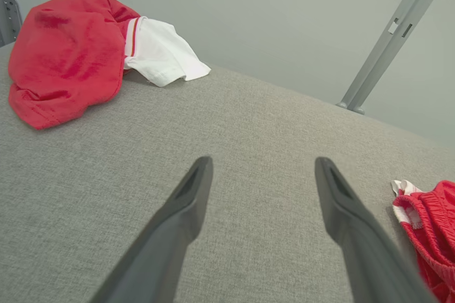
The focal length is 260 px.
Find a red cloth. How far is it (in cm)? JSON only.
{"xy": [66, 58], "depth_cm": 25.0}
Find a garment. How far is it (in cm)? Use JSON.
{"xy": [161, 56], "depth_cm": 31.2}
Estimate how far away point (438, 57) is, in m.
0.645
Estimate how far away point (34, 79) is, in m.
0.233
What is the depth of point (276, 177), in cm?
25.5
